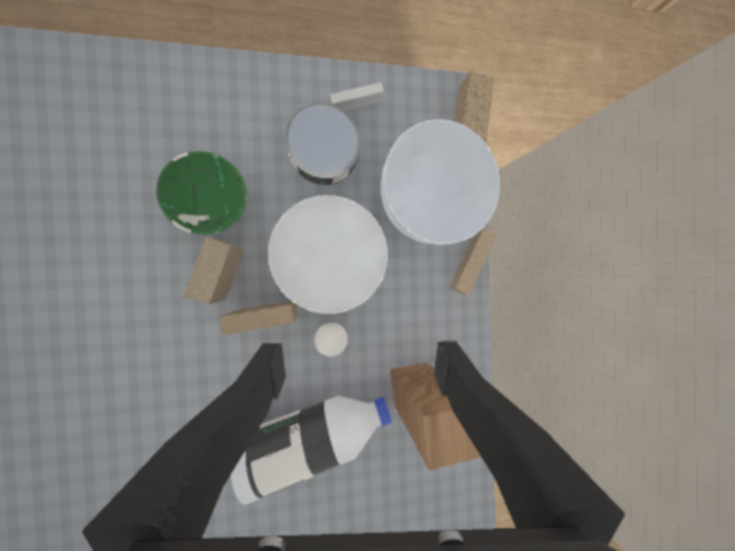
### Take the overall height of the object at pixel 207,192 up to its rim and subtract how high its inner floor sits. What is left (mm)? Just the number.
22

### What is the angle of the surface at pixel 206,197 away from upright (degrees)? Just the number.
90

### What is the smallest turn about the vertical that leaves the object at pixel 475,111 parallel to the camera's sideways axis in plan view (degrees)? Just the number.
82

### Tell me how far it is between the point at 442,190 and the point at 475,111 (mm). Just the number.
103

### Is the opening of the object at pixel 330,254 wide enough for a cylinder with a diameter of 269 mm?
No.

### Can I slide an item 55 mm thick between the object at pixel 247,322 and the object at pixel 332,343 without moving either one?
No.

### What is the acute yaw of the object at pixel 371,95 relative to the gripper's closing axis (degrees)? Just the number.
19

